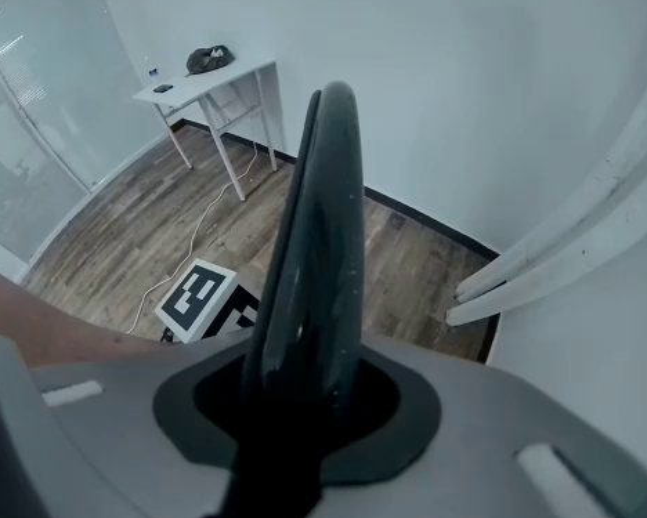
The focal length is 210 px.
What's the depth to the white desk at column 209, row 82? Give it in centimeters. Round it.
About 70cm.
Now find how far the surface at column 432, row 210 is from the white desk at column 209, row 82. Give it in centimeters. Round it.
About 139cm, straight-line.
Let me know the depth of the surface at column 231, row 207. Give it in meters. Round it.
I'd estimate 1.31m.
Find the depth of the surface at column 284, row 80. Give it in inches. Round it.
I'd say 35in.
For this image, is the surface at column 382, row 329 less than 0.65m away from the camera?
No.
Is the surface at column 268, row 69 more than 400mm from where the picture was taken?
Yes.
